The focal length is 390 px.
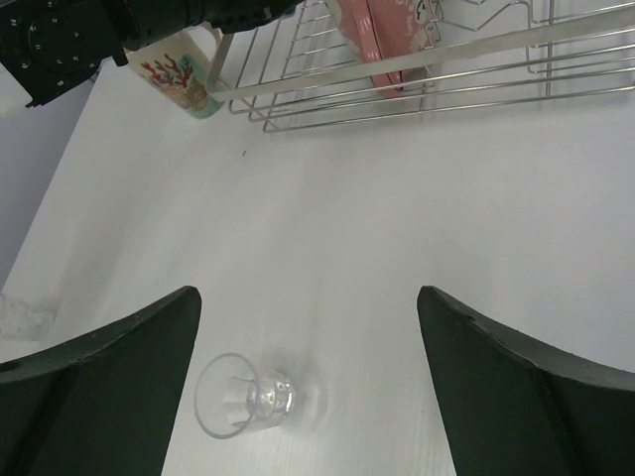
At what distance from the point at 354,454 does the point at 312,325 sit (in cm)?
11.5

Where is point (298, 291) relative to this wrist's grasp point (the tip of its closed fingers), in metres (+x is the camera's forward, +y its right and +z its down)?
(0.244, -0.016, 0.030)

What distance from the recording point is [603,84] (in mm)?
332

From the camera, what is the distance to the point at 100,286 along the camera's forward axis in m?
0.55

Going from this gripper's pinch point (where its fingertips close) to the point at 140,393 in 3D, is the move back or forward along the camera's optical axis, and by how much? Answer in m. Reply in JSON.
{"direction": "back", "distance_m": 0.051}

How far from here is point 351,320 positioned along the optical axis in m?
0.35

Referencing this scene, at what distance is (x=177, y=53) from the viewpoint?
1.615 feet

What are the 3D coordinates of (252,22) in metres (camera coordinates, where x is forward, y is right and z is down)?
(0.370, -0.062, -0.211)

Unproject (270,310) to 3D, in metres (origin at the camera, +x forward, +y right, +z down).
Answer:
(0.400, -0.048, 0.071)

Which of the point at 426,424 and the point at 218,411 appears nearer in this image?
the point at 426,424

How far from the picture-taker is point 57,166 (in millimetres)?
806

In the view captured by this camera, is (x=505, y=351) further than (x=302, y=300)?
No

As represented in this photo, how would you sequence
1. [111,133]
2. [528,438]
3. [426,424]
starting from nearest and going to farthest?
[528,438], [426,424], [111,133]

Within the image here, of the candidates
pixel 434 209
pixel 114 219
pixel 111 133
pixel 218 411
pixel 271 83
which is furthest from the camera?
pixel 111 133

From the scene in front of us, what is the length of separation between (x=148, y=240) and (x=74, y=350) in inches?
19.20

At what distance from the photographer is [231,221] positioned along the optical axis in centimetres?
47.5

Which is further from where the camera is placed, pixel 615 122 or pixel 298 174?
pixel 298 174

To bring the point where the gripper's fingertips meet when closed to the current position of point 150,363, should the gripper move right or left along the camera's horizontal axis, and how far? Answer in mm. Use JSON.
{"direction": "left", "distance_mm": 41}

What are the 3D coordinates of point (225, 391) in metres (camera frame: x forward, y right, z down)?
(0.337, -0.080, 0.130)

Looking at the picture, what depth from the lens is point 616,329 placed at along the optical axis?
0.26m

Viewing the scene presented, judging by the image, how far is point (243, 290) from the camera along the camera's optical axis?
426mm

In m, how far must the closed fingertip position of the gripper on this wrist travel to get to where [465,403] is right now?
0.07

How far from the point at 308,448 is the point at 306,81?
0.33m

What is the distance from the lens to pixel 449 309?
0.12m

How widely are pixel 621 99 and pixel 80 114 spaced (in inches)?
35.48

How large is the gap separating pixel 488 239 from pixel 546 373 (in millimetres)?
276

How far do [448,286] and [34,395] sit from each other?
309 millimetres
